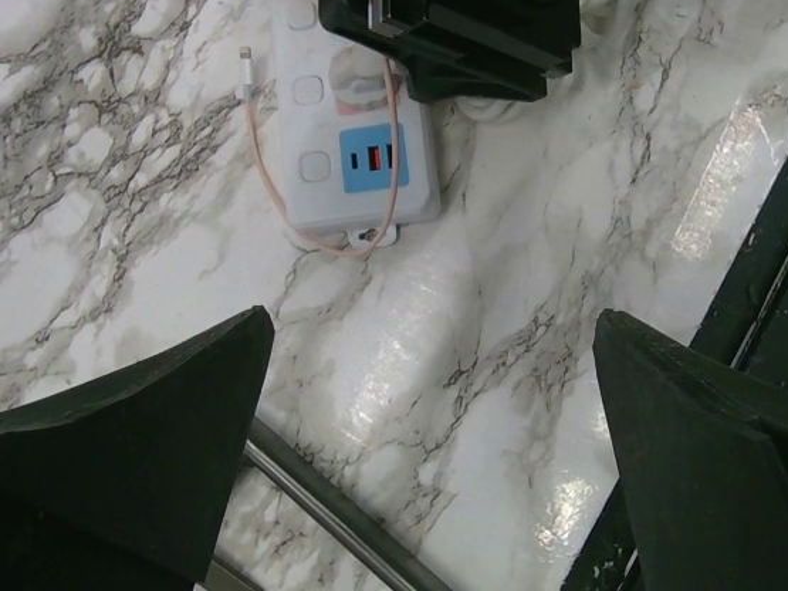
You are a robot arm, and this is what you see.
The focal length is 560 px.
Can you confirm the jaws are lined up with the white power strip at pixel <332, 101> to within 5 cm? Write 1 for yes and 0 for no.
Answer: 0
How far past the fingertips, in the pointing direction, is the white power strip at pixel <332, 101>?
Answer: 16.7 cm in the pointing direction.
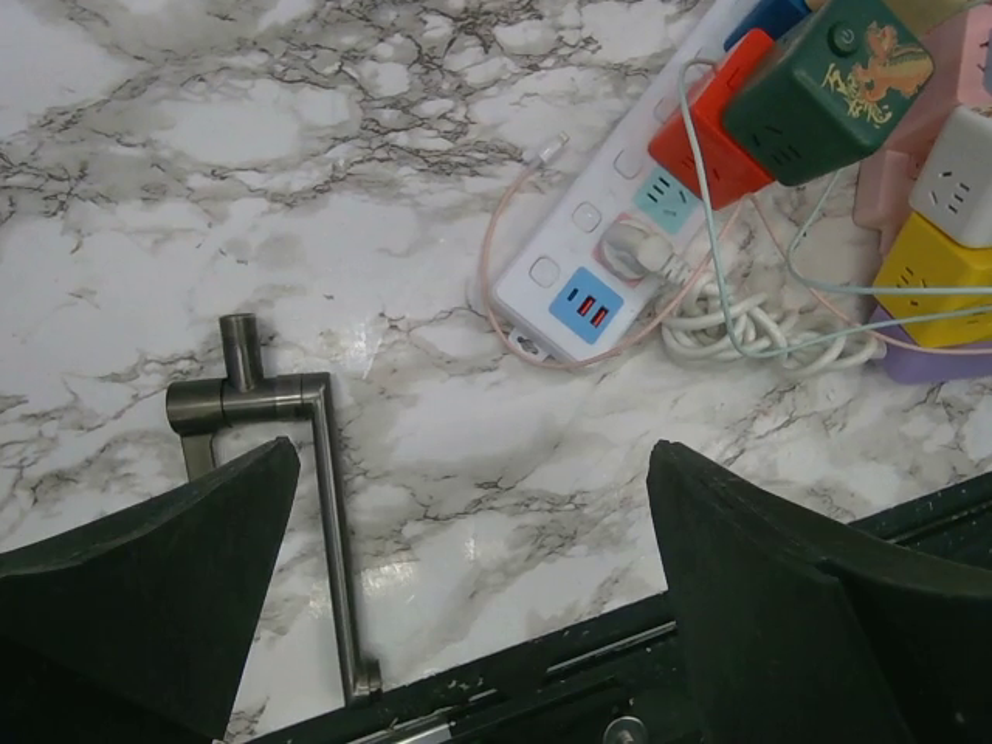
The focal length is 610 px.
How far past the fingertips, in the pointing direction, is the yellow cube socket at pixel <924, 259>?
Answer: 19.4 cm in the pointing direction.
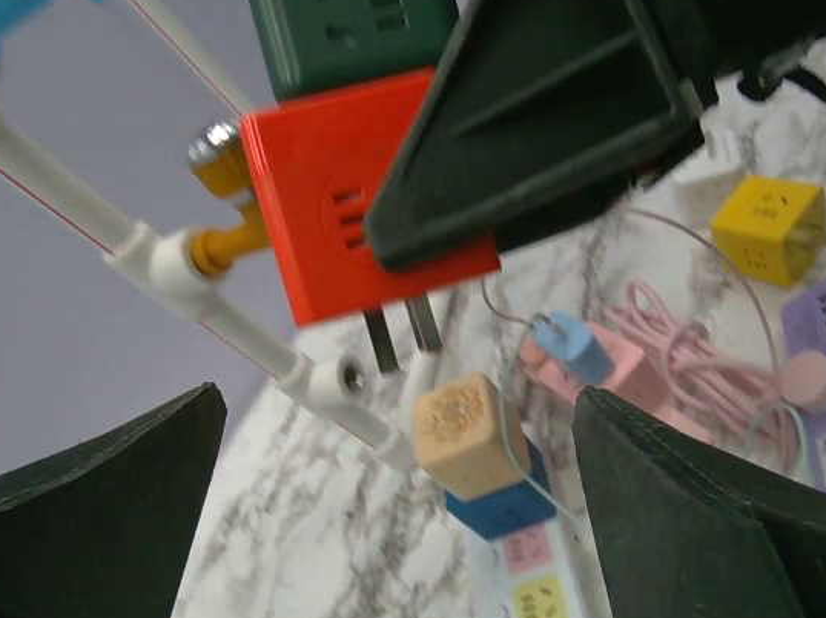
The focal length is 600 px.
How far past the fingertips, in the pointing direction, is the green cube at pixel <341, 19>?
Answer: 8.7 cm in the pointing direction.
